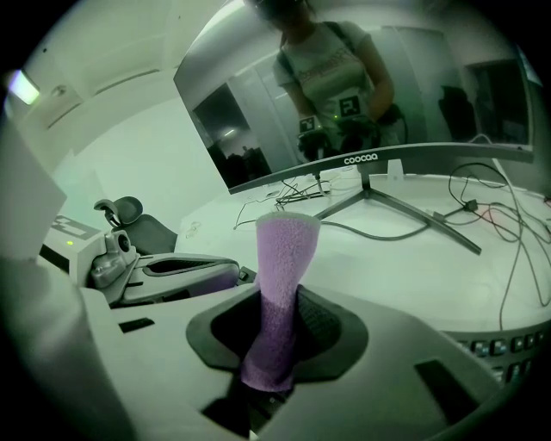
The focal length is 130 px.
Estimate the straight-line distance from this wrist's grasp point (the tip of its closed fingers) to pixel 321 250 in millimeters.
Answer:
110

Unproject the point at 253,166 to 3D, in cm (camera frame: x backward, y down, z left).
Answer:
(-24.5, -10.6, 5.0)

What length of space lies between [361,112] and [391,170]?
0.243 m

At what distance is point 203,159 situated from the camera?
173.4cm

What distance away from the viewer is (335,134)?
0.476ft

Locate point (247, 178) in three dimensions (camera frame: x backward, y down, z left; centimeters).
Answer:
(-27.3, -9.0, 6.9)

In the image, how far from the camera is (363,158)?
14.2 cm

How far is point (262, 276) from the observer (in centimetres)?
9.5

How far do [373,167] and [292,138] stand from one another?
27.9 cm

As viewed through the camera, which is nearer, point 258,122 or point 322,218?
point 258,122

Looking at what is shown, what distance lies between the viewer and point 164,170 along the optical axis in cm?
144.2

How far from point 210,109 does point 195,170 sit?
1.941 metres

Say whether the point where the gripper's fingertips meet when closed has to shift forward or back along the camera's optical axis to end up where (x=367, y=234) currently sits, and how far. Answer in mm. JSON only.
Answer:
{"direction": "forward", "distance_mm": 63}

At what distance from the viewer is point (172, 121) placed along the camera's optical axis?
1.359 metres

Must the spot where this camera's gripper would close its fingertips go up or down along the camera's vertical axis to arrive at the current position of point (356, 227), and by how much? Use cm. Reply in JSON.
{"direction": "up", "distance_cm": 4.0}

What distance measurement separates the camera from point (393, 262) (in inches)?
4.75

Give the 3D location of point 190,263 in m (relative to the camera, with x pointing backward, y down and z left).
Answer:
(-0.115, 0.045, 0.091)

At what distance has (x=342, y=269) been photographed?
14.9 cm

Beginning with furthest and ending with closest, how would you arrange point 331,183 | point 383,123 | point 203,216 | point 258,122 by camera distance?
1. point 203,216
2. point 331,183
3. point 258,122
4. point 383,123

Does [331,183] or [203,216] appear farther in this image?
[203,216]

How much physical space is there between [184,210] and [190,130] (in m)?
1.246

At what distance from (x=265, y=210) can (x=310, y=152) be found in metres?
0.272

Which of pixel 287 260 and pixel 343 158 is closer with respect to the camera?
pixel 287 260

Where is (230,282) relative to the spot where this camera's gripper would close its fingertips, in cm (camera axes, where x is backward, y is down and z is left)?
(-0.7, 0.7, 4.0)

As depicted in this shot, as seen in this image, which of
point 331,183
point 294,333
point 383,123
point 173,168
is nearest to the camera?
point 294,333

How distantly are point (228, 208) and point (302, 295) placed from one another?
644 millimetres

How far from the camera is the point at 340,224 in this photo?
0.701ft
